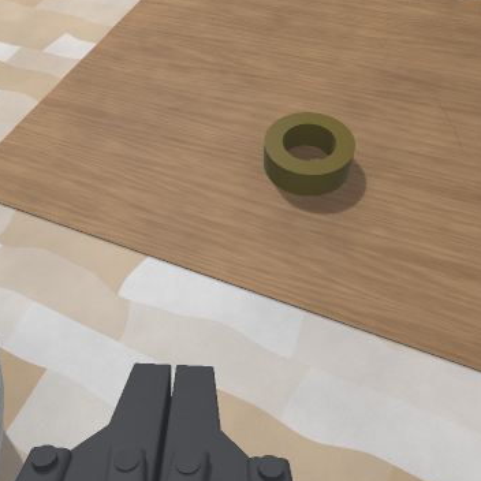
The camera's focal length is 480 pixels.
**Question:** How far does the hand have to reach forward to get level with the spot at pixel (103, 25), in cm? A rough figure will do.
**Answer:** 36

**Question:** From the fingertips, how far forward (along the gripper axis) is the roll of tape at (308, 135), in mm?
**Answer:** 209

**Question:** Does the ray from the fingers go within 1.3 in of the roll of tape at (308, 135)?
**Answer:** no

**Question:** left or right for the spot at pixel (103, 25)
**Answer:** left

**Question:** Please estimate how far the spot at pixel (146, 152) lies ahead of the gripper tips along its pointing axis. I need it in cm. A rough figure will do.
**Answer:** 21

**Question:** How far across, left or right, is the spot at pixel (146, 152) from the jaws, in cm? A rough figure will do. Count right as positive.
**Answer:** -4

